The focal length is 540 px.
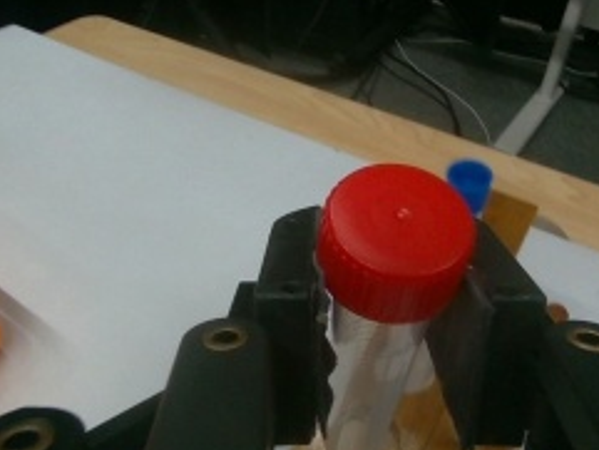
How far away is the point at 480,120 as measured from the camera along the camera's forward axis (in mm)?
1577

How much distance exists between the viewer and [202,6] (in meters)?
1.574

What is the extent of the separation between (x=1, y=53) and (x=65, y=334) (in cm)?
36.4

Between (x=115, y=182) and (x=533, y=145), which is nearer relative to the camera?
(x=115, y=182)

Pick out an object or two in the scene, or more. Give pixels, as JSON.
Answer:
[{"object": "red-capped tube", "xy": [391, 289]}, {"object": "blue-capped tube", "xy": [468, 180]}]

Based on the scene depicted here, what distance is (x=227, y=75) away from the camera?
539mm

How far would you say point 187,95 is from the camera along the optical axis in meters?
0.472

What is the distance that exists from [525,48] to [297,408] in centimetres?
208.4

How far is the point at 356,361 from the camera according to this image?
0.085m

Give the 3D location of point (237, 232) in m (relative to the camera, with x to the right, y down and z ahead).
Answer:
(-0.039, 0.005, 0.350)

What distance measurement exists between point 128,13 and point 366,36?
721mm

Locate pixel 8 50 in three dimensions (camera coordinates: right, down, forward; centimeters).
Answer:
(-28.2, -16.9, 53.4)

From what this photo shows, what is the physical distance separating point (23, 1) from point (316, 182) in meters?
1.183

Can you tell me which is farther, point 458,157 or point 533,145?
point 533,145

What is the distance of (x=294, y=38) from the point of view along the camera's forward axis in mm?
1597

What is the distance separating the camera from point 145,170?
0.398 m

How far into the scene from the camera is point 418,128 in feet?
1.542

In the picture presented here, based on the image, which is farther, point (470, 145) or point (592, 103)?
point (592, 103)
